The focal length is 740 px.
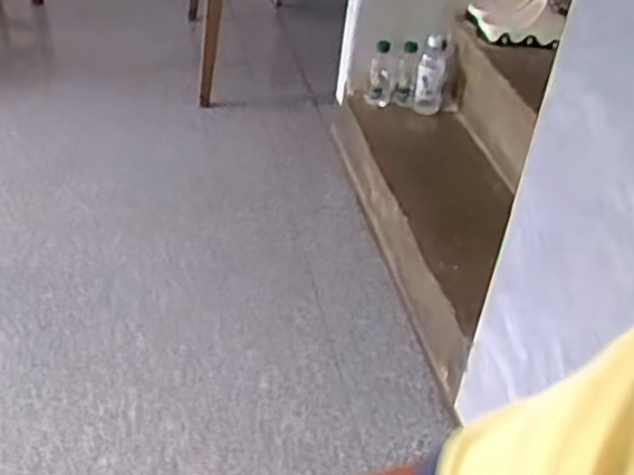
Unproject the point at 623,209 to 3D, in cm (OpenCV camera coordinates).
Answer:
(30.6, -2.8, 75.5)

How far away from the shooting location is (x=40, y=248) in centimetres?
156.7

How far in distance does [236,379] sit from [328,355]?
0.587ft

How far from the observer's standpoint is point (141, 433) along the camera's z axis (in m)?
1.160

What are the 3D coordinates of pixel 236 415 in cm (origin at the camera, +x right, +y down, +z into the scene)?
(-13.4, 29.5, 120.8)

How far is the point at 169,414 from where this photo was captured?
1.198 meters

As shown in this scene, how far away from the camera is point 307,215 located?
1650 millimetres

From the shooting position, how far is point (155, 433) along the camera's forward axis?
1.166 m

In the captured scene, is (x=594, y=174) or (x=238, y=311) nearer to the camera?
(x=594, y=174)

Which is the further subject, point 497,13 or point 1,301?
point 497,13

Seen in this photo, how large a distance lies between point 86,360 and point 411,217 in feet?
2.190

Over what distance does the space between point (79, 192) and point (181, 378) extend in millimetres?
671

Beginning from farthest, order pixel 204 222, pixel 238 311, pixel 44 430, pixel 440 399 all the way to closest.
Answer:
pixel 204 222 > pixel 238 311 > pixel 440 399 > pixel 44 430

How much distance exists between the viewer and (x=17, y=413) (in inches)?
46.65

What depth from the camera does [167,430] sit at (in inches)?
46.11

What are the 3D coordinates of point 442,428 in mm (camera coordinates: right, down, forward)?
(208, 318, 1219)

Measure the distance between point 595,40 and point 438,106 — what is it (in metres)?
1.117

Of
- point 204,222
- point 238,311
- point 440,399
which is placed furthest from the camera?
point 204,222

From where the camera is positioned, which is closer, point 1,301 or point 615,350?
point 615,350

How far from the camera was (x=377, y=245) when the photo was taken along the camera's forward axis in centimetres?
163.3

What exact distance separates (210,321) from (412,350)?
1.258 ft

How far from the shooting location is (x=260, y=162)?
1.812 m

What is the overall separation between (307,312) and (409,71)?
2.585ft
